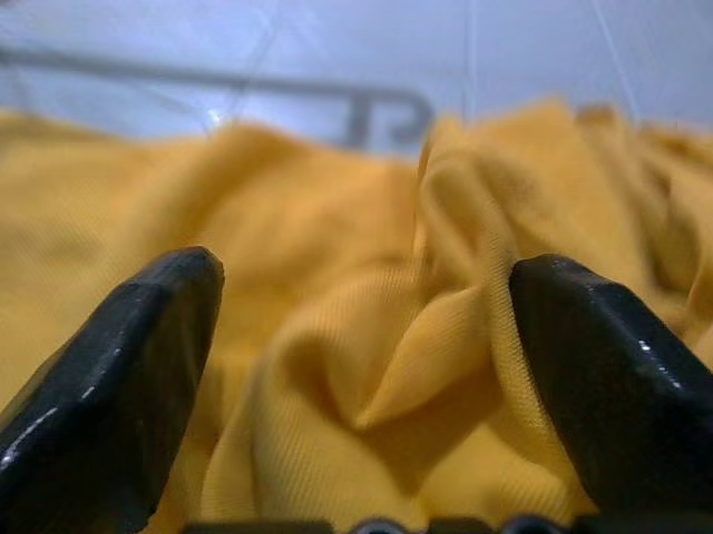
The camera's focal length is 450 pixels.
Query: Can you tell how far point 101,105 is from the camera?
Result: about 7.3 inches
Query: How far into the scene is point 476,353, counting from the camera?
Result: about 3.7 inches
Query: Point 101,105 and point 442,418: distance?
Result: about 7.2 inches
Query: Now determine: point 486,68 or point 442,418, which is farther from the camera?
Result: point 486,68
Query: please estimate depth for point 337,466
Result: about 3.3 inches
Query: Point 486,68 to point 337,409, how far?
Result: about 10.0 inches
